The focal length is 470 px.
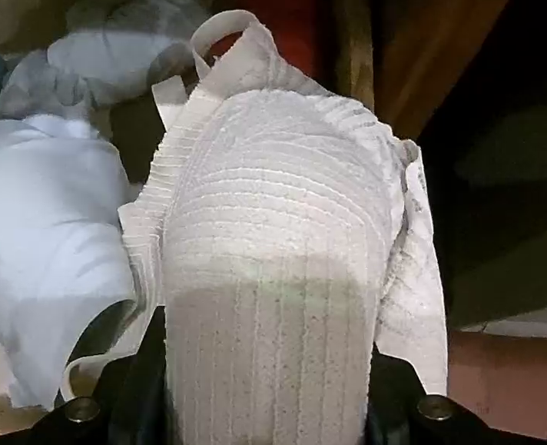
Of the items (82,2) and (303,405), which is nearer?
(303,405)

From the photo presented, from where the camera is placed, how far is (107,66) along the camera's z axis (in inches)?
8.98

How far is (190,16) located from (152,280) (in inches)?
6.46

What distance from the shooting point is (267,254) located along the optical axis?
0.306 ft

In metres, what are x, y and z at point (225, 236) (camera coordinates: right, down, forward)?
(-0.010, 0.003, 0.097)

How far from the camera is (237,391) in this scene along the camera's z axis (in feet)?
0.27

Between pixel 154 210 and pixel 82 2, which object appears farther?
pixel 82 2

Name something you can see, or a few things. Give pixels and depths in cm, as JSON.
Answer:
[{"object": "white ribbed bra", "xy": [276, 230], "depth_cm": 9.5}]

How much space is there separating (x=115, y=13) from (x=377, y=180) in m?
0.20

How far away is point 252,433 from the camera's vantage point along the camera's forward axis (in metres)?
0.08

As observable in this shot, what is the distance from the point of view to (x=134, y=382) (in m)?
0.09

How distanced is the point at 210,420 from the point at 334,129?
75 millimetres

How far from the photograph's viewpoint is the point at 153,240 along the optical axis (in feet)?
0.45

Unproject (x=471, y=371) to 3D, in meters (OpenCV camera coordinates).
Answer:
(0.223, 0.170, 0.485)

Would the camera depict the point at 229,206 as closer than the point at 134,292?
Yes

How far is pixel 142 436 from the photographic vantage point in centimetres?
7.7

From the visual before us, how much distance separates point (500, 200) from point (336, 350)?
0.29 meters

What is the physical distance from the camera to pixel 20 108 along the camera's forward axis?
0.23 m
